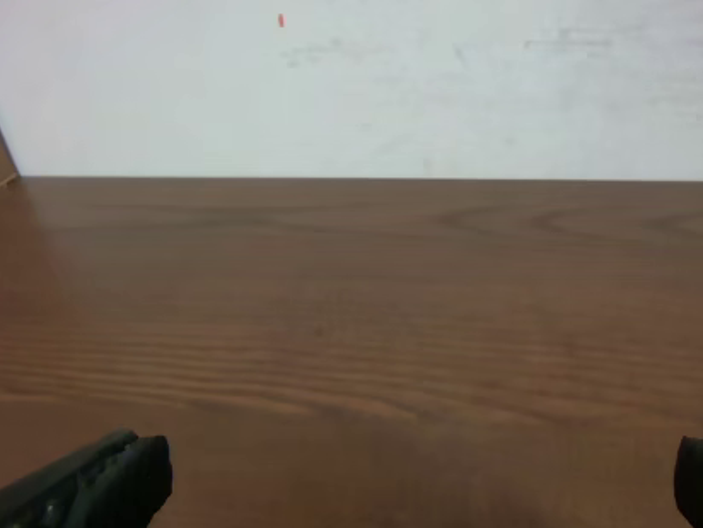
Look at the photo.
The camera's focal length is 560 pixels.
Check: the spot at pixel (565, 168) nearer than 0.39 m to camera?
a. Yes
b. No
b
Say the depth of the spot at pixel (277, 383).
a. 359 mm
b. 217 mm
a
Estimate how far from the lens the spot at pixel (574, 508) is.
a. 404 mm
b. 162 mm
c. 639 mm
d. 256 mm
d
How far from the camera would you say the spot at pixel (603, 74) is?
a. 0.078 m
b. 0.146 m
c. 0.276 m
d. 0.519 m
d
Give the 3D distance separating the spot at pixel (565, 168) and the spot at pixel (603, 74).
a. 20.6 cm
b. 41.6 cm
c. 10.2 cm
c
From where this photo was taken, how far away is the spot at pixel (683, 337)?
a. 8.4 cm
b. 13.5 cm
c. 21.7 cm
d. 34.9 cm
d
